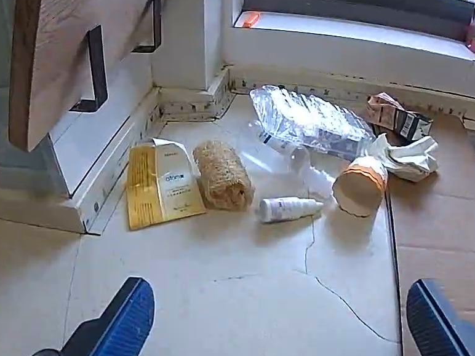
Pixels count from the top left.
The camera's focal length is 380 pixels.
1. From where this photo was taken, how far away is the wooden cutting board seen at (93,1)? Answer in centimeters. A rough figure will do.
About 25 cm
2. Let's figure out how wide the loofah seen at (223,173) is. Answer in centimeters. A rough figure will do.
About 5 cm
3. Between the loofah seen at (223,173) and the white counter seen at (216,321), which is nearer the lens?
The white counter
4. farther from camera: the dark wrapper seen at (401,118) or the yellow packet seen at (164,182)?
The dark wrapper
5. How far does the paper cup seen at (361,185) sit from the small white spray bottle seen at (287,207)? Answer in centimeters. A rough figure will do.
About 9 cm
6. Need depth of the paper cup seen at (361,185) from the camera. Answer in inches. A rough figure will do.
About 16 in
